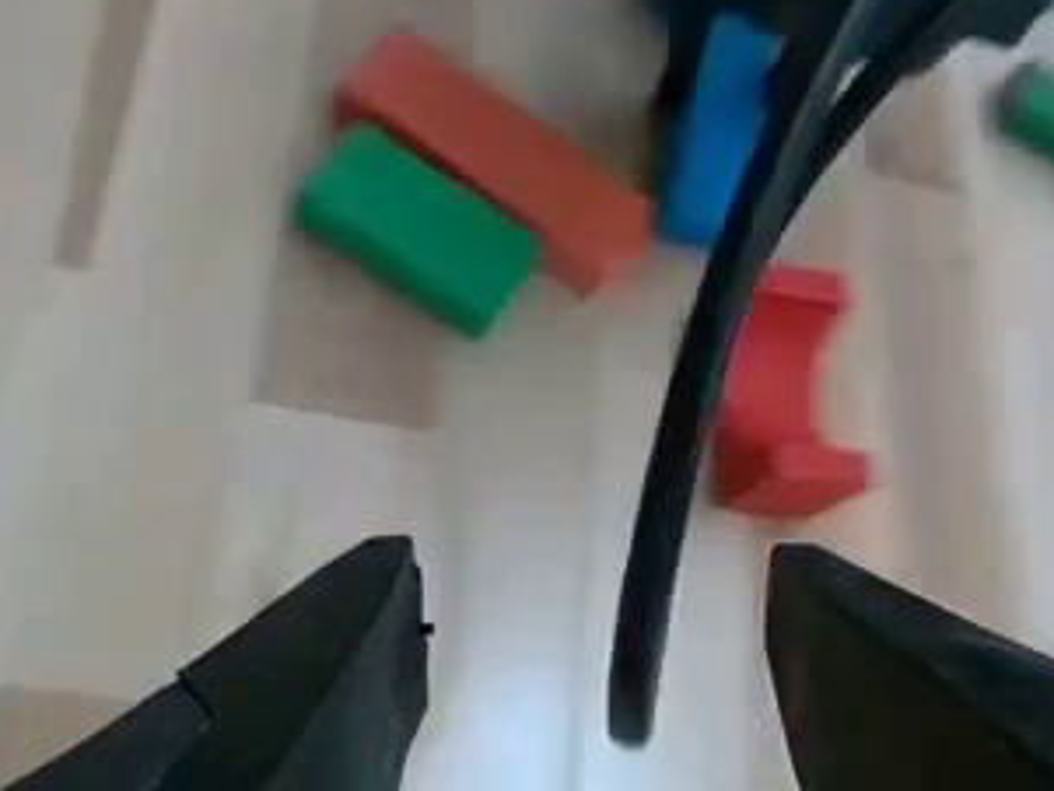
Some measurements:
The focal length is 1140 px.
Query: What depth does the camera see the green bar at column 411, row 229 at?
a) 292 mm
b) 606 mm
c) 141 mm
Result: a
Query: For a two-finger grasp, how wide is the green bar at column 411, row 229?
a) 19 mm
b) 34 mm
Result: b
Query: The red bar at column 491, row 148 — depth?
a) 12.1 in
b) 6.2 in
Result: a
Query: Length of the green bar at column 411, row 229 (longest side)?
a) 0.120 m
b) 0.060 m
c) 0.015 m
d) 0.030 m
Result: b
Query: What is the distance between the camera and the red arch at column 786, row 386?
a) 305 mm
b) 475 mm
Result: a
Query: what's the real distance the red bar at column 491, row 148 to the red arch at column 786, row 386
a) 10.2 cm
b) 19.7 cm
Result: a
